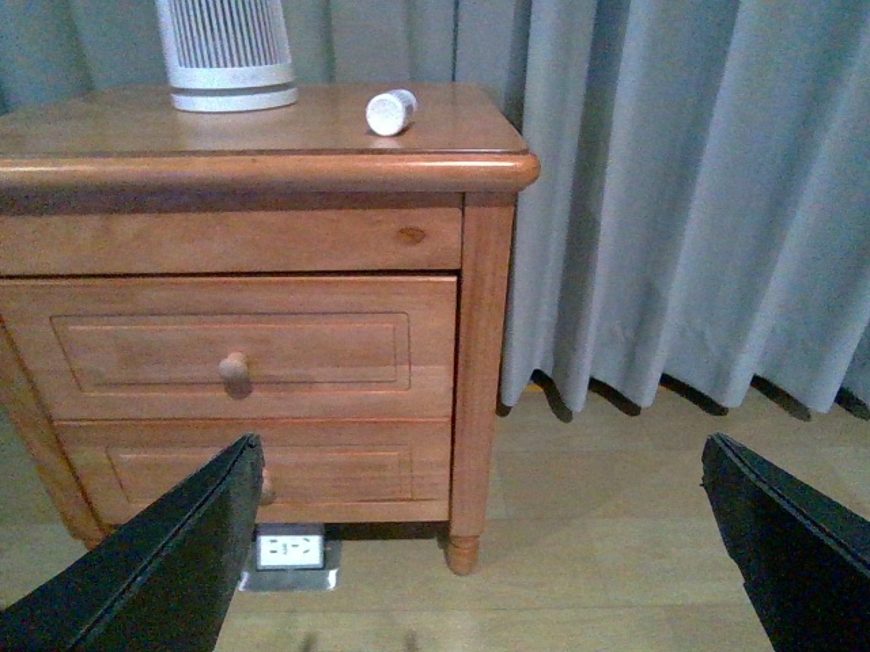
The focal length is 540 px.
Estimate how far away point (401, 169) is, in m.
0.381
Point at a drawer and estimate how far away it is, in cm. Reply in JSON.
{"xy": [340, 347], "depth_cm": 47.3}
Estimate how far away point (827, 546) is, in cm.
7.2
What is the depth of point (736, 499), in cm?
9.1
